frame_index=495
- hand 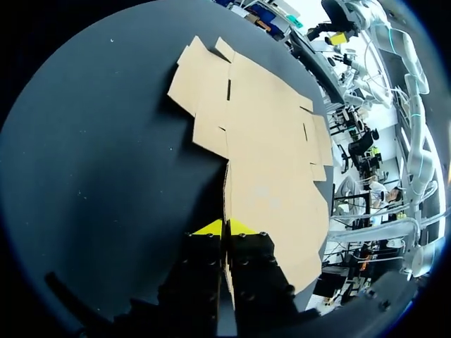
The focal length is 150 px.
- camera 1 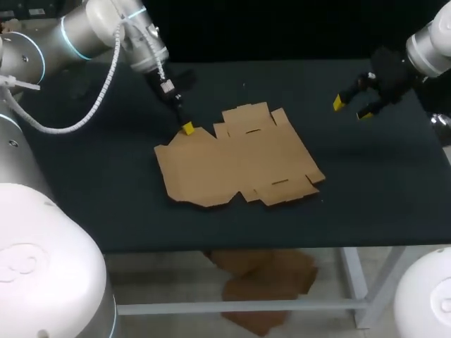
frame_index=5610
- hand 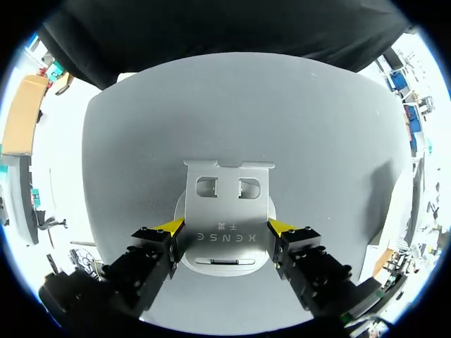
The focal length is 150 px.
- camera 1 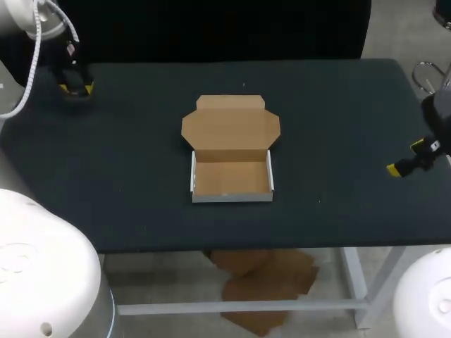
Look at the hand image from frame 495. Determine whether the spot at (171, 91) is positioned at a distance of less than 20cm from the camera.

Yes

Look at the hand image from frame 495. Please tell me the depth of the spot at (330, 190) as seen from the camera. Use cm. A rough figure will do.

Roughly 30cm.

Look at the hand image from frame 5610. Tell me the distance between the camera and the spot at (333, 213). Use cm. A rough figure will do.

I'd estimate 19cm.

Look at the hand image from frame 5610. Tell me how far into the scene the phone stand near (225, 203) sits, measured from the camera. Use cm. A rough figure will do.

Close to 10cm.

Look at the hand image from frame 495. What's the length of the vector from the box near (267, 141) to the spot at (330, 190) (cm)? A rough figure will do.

Around 24cm.

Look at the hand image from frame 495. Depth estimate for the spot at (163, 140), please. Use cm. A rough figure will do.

About 13cm from the camera.

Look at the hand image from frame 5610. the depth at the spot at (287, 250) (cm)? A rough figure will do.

That's 6cm.

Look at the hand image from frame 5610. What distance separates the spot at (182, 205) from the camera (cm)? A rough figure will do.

Close to 12cm.

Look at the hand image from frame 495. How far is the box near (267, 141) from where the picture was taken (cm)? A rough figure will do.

The depth is 21cm.

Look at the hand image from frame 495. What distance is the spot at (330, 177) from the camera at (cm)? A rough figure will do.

Close to 32cm.

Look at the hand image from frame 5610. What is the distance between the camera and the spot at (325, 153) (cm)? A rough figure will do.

Roughly 19cm.

